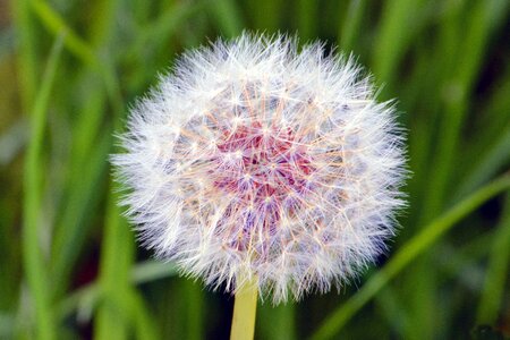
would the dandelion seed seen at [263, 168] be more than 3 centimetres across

Yes

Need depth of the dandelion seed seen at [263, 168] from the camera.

Around 18.4 centimetres

